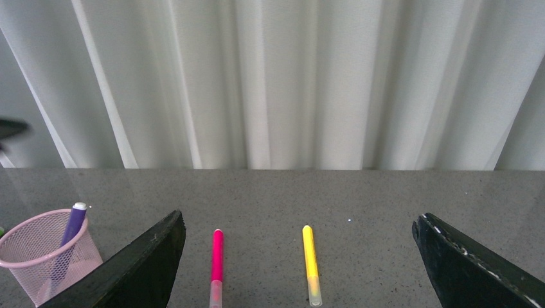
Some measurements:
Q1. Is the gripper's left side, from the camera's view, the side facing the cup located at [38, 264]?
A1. yes

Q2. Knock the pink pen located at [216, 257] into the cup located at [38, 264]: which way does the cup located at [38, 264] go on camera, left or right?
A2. left

